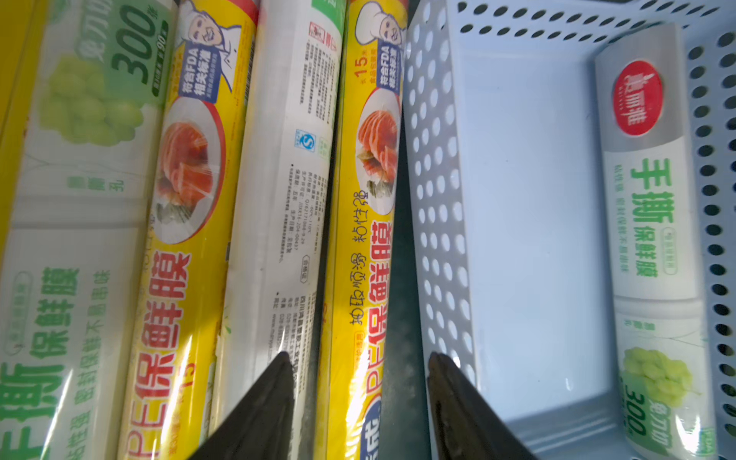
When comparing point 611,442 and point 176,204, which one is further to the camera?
point 611,442

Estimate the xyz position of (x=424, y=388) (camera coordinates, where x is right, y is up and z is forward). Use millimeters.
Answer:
(45, -114, 192)

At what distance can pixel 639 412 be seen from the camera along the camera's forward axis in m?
0.20

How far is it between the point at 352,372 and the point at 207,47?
17.4 cm

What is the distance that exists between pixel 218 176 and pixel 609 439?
352 mm

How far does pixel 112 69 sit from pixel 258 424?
0.15 meters

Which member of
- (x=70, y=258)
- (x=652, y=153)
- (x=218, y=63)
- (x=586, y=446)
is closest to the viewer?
(x=70, y=258)

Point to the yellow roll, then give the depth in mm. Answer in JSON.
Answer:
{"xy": [362, 259], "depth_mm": 140}

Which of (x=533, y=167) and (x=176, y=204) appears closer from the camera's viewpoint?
(x=176, y=204)

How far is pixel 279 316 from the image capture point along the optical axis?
127 millimetres

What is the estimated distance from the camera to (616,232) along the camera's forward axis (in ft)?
0.67

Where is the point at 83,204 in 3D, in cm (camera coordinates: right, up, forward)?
(-12.3, 0.8, 11.3)

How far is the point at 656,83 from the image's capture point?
184 mm

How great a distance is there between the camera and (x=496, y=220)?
0.664 ft

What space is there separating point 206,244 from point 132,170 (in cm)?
4.7

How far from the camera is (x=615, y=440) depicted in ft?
0.71

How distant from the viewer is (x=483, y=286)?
0.20 metres

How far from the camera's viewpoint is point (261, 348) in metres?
0.12
